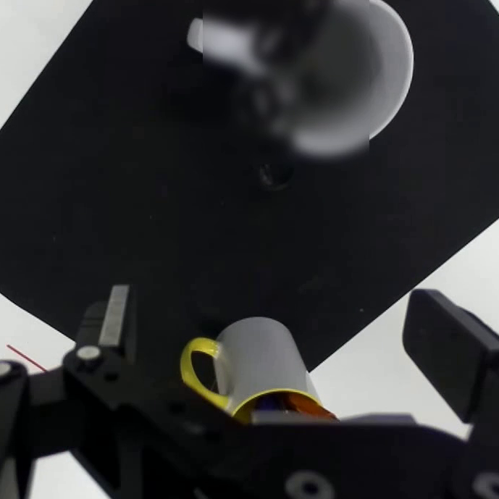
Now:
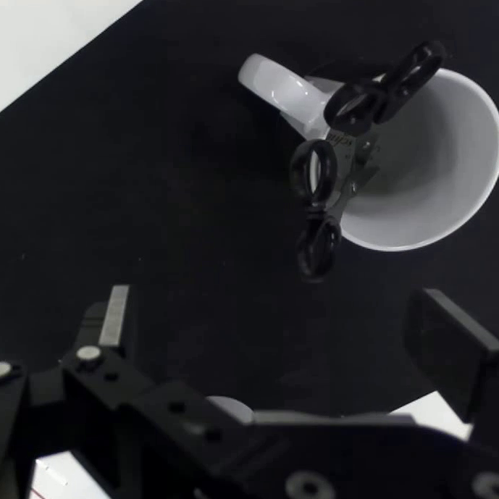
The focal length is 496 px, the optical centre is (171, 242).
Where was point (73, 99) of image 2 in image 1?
[60, 96]
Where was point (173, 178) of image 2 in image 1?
[159, 140]
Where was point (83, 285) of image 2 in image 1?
[110, 251]
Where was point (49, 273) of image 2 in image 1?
[79, 247]
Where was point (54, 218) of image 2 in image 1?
[71, 200]
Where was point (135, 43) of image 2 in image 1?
[97, 35]
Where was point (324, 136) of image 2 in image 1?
[260, 71]
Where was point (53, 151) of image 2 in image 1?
[55, 143]
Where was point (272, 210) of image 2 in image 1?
[250, 145]
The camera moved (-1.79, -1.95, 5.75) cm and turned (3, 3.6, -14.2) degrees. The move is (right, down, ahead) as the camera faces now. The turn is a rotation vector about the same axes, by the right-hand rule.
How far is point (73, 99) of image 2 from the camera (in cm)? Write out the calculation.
In image 1: (60, 96)
Lens distortion: small
Without the rotation = (60, 96) rotated by (-3, -3.6, 14.2) degrees = (65, 95)
Parallax in x = 65 - 73 = -8 px, too small to triangulate
Depth: about 32.1 cm
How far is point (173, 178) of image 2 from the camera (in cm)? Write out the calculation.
In image 1: (159, 140)
Lens distortion: small
Without the rotation = (159, 140) rotated by (-3, -3.6, 14.2) degrees = (150, 163)
Parallax in x = 150 - 173 = -23 px
Pixels from centre = 150 - 171 = -21 px
Depth = (focal length * move right - pixels from centre * move ahead) / parallax = (496 * (-1.79) - (-21) * 5.75) / (-23) = (-887.84 - (-120.75)) / (-23) = -767.09 / (-23) = 33.4 cm
